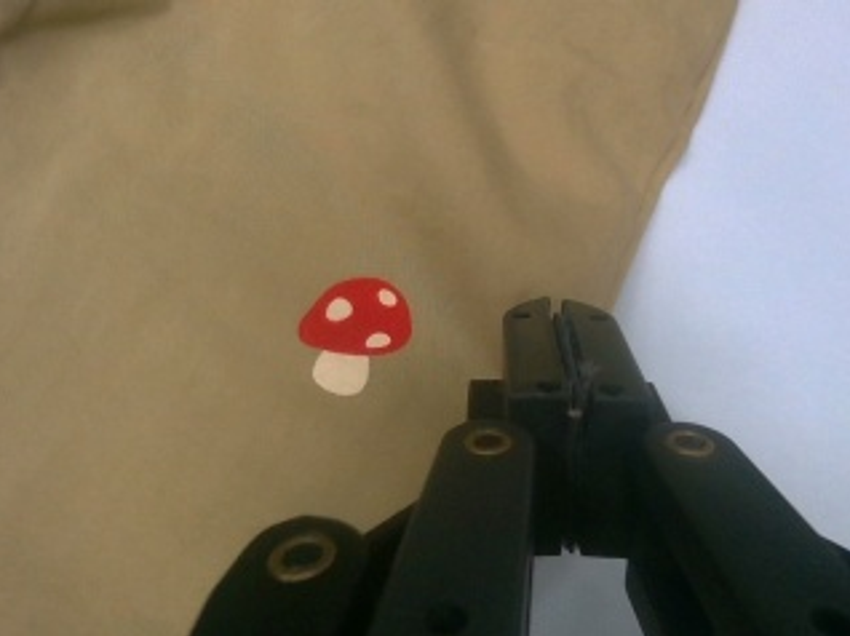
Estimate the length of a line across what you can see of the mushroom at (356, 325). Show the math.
Real size ≈ 2.7 cm
Edges: (314, 371), (394, 285)
Apparent size = √((394 - 314)² + (371 - 285)²) = 117 px
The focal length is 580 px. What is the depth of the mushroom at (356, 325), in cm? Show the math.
Distance = focal length · real size / apparent size = 580 · 2.7 / 117 = 13.4 cm
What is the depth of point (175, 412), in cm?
12.3
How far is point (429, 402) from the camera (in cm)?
11.4
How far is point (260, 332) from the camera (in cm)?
13.2
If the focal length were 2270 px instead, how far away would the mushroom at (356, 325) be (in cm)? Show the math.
Distance = focal length · real size / apparent size = 2270 · 2.7 / 117 = 52.4 cm
